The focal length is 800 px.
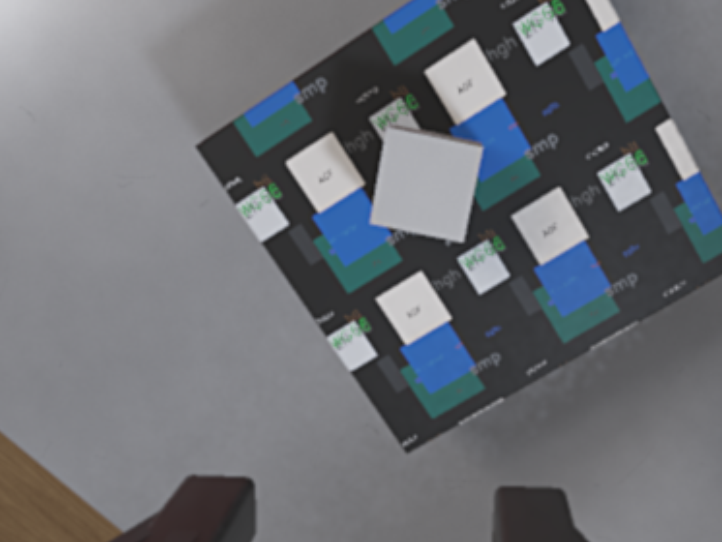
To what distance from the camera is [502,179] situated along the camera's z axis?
0.808 ft

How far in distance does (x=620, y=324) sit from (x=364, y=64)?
0.114 meters

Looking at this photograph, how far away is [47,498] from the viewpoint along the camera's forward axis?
122.0 centimetres

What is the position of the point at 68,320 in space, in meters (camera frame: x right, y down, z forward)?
(-0.111, 0.020, 0.323)

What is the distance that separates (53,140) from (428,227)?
0.517 ft

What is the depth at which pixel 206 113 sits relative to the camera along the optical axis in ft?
0.982

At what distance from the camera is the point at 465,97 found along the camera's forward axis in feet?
0.797

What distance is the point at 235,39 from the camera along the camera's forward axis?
0.960 ft

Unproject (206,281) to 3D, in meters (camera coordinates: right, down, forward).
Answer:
(-0.058, 0.005, 0.312)

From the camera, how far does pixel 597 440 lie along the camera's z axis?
305mm

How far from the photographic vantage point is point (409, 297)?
10.15 inches

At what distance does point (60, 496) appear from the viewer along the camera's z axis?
1.216m
